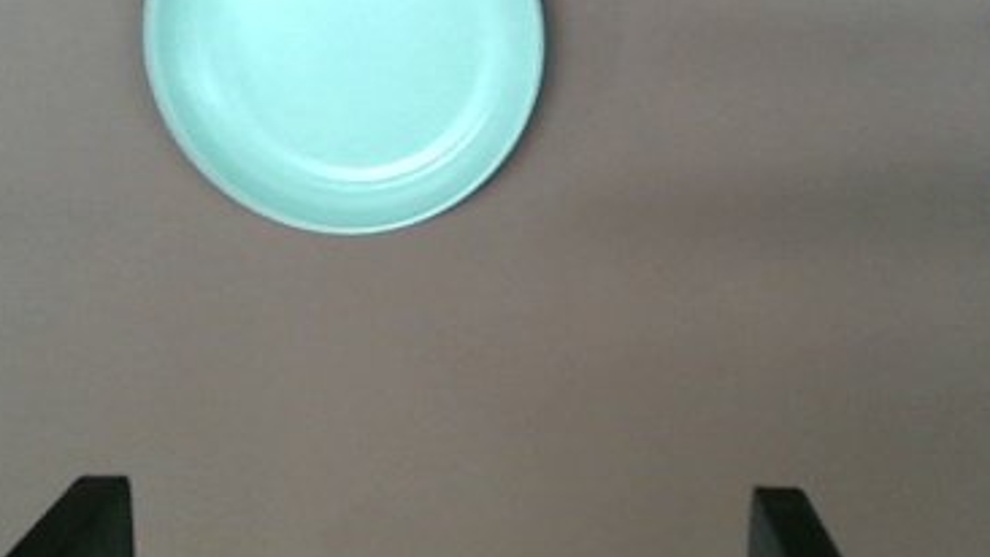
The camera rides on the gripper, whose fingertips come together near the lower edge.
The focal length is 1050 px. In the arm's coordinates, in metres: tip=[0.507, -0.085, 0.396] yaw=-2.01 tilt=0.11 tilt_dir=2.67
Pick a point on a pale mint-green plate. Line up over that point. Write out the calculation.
Pale mint-green plate: at (342, 1)
Where the gripper would land: (491, 109)
Gap right in the picture: about -0.076 m
Gap up in the picture: about 0.057 m
Picture right, in the arm's axes = (cos(yaw), sin(yaw)) = (cos(-2.01), sin(-2.01)) = (-0.425, -0.905)
Picture up, in the arm's axes = (-sin(yaw), cos(yaw)) = (0.905, -0.425)
Move = gap right * picture right + gap up * picture up = -0.076 * (-0.425, -0.905) + 0.057 * (0.905, -0.425) = (0.084, 0.045) m
Goal = tip + move = (0.507, -0.085) + (0.084, 0.045) = (0.591, -0.040) m
Length of the move = sqrt(0.084^2 + 0.045^2) = 0.095 m
Lined up before moving (within 0.02 m)? 0.095 >= 0.02, so no
